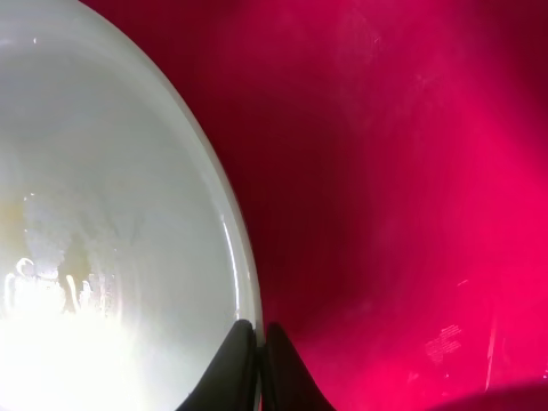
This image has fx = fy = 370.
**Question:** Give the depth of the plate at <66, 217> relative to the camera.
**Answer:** 12.3 cm

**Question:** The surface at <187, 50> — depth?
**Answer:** 10.6 cm

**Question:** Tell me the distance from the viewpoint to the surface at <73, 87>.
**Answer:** 11.4 cm

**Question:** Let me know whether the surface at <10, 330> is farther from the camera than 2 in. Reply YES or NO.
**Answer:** YES

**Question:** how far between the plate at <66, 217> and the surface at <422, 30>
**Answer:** 12.1 cm

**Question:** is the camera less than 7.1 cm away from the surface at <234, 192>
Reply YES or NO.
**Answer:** NO

